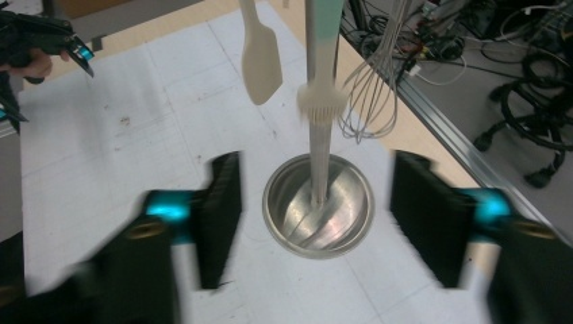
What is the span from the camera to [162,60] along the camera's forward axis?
54.8 centimetres

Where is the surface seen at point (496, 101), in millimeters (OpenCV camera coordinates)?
(858, -243, 1190)

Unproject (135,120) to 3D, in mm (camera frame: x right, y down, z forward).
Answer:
(-248, -67, 483)

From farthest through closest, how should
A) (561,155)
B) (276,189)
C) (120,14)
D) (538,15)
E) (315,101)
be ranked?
1. (120,14)
2. (538,15)
3. (561,155)
4. (276,189)
5. (315,101)

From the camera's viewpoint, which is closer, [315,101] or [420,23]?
[315,101]

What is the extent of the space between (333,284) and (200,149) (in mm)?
267

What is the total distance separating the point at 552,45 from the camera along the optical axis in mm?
1236

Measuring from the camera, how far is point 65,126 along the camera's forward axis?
1.606 feet

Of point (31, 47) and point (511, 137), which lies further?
point (511, 137)

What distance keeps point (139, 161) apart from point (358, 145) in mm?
329

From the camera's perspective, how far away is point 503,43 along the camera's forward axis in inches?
52.65

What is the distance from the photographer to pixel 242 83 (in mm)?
505

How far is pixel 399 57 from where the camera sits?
4.374 feet

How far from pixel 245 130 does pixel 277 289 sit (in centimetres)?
23.5

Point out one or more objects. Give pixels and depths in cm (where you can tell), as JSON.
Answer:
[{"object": "spatula", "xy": [262, 61]}, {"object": "brush", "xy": [319, 101], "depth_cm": 20.8}, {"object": "wire whisk", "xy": [373, 101]}]

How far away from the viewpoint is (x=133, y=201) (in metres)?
0.414

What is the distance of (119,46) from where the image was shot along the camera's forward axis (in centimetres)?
59.9

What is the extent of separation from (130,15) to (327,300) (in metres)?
1.912
